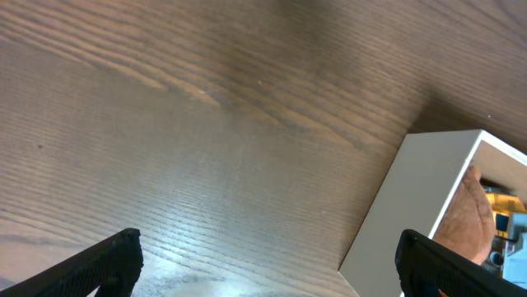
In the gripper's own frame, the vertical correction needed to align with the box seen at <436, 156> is 5.0 cm down.
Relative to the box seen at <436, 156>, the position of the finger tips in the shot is lower.
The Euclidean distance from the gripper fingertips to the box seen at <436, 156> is 24.0 cm.
